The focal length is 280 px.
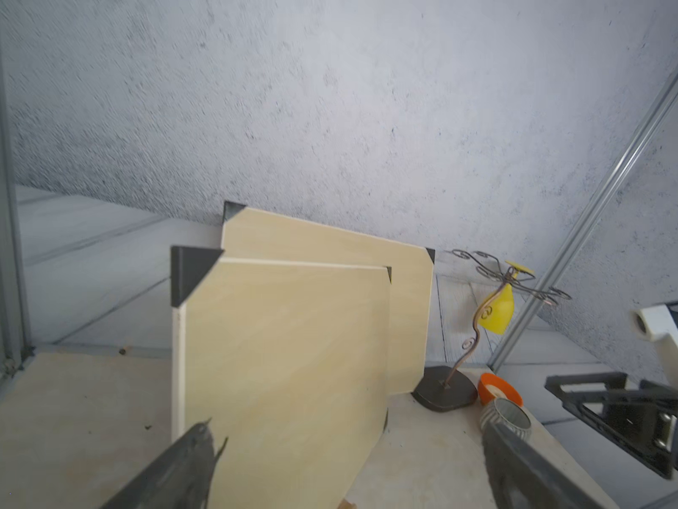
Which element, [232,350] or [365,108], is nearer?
[232,350]

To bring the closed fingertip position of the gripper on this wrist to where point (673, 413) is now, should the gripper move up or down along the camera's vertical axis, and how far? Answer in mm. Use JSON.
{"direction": "down", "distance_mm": 66}

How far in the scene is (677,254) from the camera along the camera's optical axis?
0.647 m

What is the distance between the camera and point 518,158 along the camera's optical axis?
2.163 ft

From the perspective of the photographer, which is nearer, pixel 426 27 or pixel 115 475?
pixel 115 475

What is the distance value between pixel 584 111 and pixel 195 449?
0.915m

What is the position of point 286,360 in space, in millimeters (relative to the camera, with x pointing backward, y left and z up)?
(-253, 47, -90)

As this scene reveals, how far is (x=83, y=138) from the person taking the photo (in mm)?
400

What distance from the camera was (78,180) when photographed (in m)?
0.419

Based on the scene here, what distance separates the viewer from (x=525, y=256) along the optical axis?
0.793 metres

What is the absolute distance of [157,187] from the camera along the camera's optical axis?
0.457m

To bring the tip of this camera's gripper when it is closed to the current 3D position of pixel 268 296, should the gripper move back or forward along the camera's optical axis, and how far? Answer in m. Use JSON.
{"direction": "forward", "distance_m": 0.138}

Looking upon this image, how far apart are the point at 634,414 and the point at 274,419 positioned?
323mm

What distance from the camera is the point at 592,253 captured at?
78.4cm

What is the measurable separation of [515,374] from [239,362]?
953 millimetres

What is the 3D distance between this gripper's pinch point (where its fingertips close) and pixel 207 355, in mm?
121

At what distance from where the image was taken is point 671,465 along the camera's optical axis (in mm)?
217

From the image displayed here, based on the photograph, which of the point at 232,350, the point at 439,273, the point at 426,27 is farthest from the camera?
the point at 439,273

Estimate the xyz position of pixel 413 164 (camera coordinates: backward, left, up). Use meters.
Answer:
(-0.588, -0.153, 0.169)

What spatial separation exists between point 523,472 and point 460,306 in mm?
786

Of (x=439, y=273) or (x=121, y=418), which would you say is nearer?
(x=121, y=418)

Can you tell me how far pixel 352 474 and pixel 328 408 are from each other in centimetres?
16.0

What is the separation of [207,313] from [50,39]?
40.5 centimetres

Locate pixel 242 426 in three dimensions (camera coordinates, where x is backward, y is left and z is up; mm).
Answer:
(-206, 72, -120)

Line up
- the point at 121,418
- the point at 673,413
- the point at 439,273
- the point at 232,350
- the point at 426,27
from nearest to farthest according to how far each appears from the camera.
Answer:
the point at 232,350 → the point at 673,413 → the point at 121,418 → the point at 426,27 → the point at 439,273

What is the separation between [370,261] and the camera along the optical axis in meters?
0.525

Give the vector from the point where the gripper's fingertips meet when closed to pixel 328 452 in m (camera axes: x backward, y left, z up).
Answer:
(-0.241, 0.013, -0.170)
